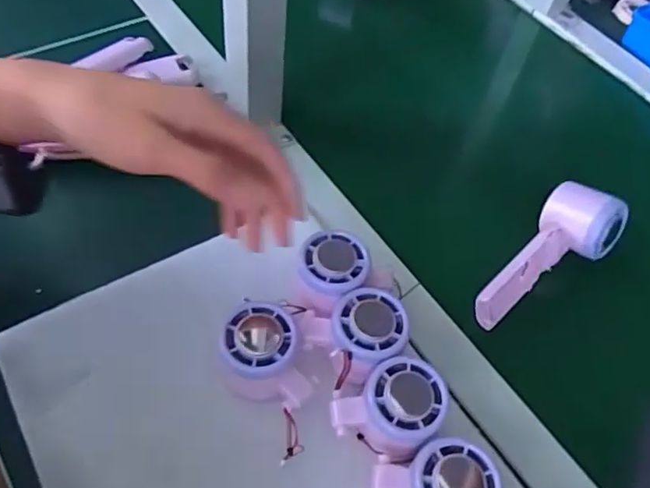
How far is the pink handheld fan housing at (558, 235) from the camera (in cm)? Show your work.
Edges: (592, 188), (490, 330)
Real span ≈ 15.0 cm
Span in pixels = √((592 − 490)² + (330 − 188)²) = 175 px
Focal length ≈ 570 px
Depth = focal length × real span ÷ span in pixels = 570 × 15.0 ÷ 175 = 48.9 cm
